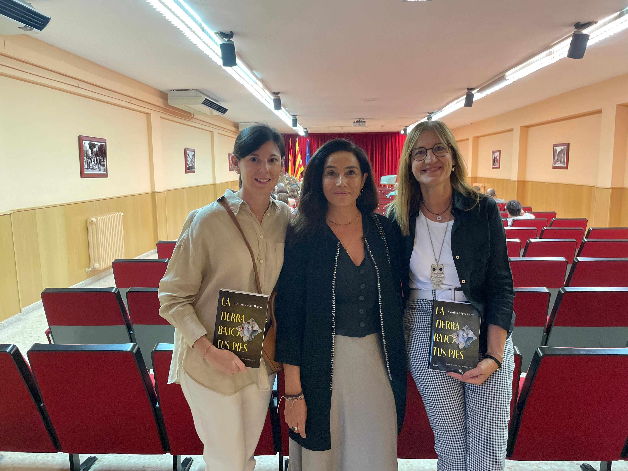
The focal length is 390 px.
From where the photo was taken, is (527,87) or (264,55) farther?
(527,87)

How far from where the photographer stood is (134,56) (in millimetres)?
5672

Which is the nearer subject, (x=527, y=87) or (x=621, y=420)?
(x=621, y=420)

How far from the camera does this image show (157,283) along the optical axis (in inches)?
122

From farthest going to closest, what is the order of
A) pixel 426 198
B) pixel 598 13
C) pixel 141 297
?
pixel 598 13, pixel 141 297, pixel 426 198

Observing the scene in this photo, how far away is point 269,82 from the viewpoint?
7.68 meters

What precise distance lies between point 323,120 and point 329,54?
8.60 m

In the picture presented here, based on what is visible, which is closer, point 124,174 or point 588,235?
point 588,235

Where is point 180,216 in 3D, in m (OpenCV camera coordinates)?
(-3.47, -0.50, 10.06)

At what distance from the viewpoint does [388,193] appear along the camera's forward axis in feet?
33.3

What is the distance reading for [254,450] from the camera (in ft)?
4.39

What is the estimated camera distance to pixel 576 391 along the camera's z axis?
1353mm

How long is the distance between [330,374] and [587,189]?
977cm

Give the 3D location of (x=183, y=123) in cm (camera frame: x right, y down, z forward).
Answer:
(-348, -298, 1030)

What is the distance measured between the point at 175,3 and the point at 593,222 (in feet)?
29.3

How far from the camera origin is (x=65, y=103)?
5539mm

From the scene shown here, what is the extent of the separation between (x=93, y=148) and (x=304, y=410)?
632 cm

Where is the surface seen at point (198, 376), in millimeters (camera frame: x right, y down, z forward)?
(-377, 463, 1268)

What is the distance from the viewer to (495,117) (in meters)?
13.2

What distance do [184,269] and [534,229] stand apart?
4289mm

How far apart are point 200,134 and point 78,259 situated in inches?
270

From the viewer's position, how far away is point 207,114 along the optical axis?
1077cm

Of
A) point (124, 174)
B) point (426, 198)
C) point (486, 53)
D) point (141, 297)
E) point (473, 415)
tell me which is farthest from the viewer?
point (124, 174)
